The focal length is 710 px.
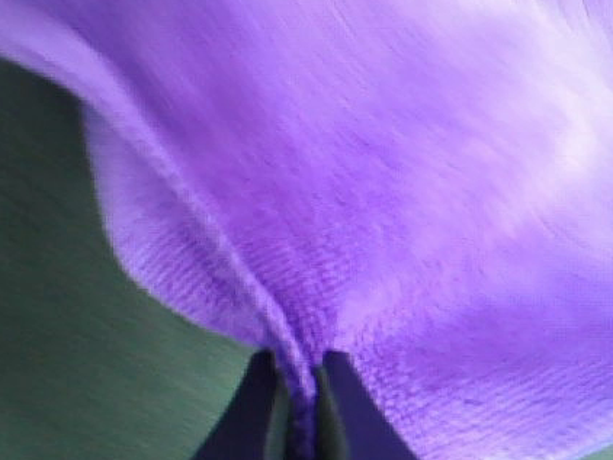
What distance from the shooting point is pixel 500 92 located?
0.171 meters

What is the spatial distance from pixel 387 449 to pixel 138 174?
8.6 centimetres

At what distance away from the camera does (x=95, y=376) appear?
15.9cm

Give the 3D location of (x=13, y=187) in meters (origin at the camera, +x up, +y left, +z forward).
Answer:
(0.009, 0.059, 0.145)

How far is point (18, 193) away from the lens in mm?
146

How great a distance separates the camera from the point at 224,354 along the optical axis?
0.544 ft

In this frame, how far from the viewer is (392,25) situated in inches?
6.30

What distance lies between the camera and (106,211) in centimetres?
15.1

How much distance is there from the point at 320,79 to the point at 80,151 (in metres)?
0.054

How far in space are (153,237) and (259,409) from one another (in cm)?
6.8

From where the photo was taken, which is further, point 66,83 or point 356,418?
point 66,83

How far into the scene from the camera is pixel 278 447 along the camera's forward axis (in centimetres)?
8.9

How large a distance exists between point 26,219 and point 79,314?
0.076 ft

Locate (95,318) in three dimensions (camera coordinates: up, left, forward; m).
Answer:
(-0.019, 0.046, 0.156)

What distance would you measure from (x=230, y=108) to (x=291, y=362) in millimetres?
65

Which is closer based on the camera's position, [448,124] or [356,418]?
[356,418]

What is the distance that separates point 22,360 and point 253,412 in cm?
8.0

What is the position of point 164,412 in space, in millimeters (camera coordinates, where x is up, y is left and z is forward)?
(-42, 33, 166)

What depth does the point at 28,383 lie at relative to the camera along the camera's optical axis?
155 millimetres

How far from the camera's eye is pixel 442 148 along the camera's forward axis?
170 mm

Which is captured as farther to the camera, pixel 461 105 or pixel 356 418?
pixel 461 105
